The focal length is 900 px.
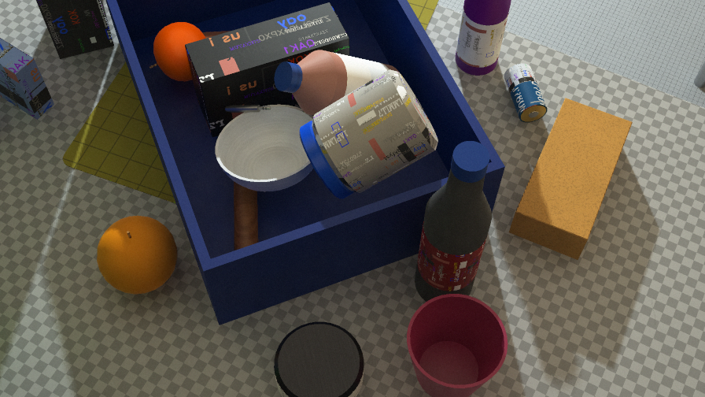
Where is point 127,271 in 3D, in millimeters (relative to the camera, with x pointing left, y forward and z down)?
(217, 862, 70)

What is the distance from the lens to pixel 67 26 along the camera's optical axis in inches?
40.73

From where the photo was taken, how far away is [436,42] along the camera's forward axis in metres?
1.095

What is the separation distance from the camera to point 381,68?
96.6 centimetres

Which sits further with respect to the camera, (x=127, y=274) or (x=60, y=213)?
(x=60, y=213)

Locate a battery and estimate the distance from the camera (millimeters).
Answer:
(525,93), 1015 millimeters

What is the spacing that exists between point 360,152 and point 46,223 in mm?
363

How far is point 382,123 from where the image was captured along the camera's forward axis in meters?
0.824

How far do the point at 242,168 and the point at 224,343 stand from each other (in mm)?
188

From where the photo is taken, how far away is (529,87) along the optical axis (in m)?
1.018

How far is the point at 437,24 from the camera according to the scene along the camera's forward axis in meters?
1.109

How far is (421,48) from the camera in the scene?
3.099ft

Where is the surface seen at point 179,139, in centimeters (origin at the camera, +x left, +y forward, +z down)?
(19.6, 101.1, -6.6)

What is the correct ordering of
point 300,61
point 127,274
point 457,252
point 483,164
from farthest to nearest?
1. point 300,61
2. point 127,274
3. point 457,252
4. point 483,164

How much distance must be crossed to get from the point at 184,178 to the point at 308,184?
137 mm

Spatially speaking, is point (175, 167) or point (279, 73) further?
point (279, 73)

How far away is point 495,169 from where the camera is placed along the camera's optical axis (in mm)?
854

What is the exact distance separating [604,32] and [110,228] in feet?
4.848

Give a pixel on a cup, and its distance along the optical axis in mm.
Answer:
[455, 345], 886 mm

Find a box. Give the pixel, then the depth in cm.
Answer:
[257, 59], 95.0 cm
